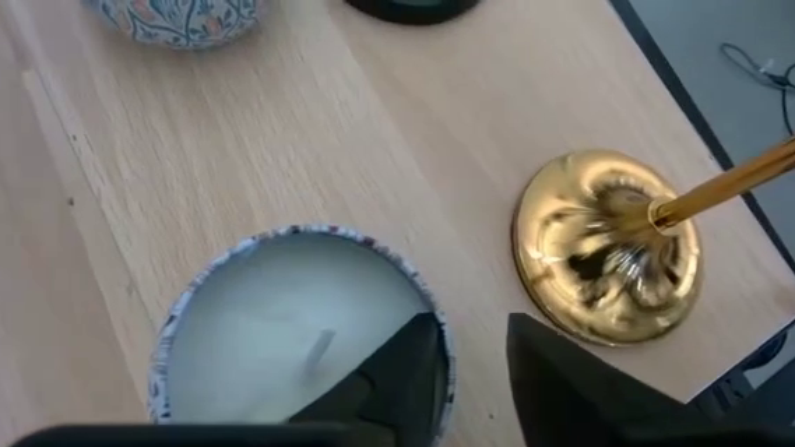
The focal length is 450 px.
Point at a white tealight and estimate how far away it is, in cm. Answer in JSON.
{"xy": [294, 312], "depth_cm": 9.5}
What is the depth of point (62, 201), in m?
0.26
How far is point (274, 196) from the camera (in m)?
0.13
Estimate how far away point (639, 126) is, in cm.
16.5
